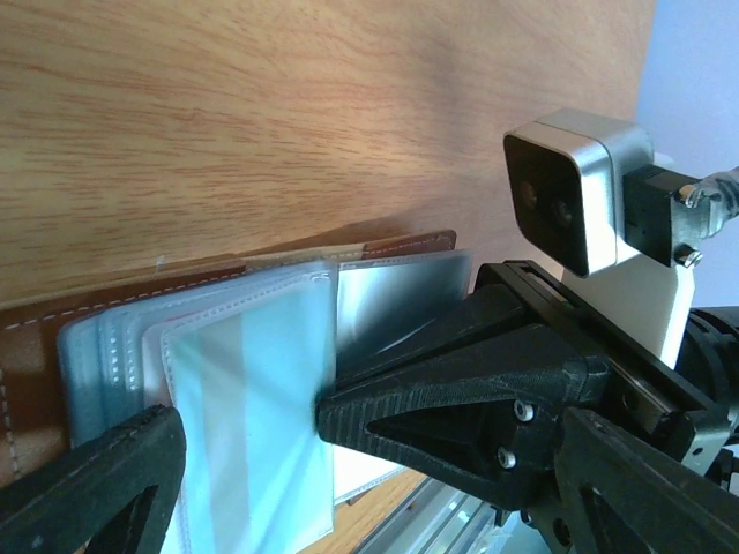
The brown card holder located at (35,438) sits 0.065 m from the gripper's fingertips.
